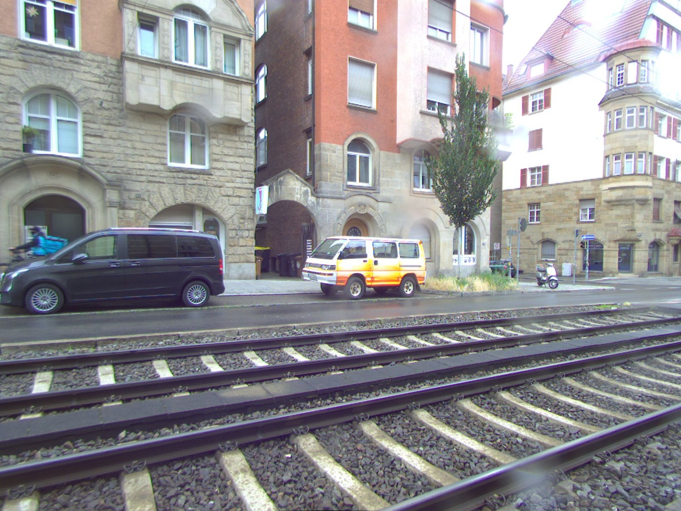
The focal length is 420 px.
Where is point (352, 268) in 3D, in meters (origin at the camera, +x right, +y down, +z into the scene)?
(0.36, 0.39, 13.18)

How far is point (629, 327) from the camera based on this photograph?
29.0 feet

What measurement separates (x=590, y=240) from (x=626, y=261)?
296 cm

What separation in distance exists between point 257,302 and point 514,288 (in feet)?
37.4

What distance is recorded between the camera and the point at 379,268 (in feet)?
45.3

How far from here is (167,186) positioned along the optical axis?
14506 mm

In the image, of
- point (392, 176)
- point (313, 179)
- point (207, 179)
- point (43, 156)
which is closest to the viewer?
point (43, 156)

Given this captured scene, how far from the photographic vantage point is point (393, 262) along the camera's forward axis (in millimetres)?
14102

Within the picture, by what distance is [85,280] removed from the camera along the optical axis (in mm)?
9310

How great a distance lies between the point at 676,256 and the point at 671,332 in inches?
1390

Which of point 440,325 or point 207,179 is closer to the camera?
point 440,325

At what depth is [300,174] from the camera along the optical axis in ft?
63.1

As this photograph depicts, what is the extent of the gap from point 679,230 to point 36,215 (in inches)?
1739

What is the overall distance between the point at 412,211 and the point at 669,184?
28402 mm

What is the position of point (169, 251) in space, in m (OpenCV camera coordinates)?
(-4.23, -0.10, 10.26)

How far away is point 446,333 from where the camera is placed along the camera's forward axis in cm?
832

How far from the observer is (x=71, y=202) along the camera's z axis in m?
13.5

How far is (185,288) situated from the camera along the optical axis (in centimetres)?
1045

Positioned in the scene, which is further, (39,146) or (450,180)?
(450,180)

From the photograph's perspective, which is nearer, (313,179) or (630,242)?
(313,179)

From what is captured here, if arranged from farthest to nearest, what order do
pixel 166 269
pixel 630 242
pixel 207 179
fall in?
pixel 630 242 > pixel 207 179 > pixel 166 269

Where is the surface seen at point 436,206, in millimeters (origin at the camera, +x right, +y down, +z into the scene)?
(4872, -2372, 21466)

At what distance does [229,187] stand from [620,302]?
14035 millimetres
